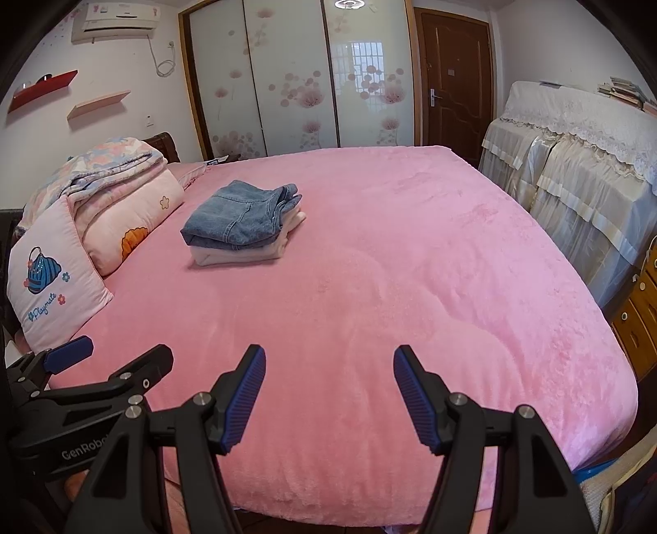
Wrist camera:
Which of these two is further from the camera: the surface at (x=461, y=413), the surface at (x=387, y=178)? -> surface at (x=387, y=178)
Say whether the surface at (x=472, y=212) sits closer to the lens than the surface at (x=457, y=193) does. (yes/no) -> Yes
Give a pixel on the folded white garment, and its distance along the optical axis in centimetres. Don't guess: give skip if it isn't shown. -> (x=242, y=255), 58.4 centimeters
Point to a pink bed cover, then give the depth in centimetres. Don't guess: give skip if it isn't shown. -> (x=390, y=288), 47.5 centimeters
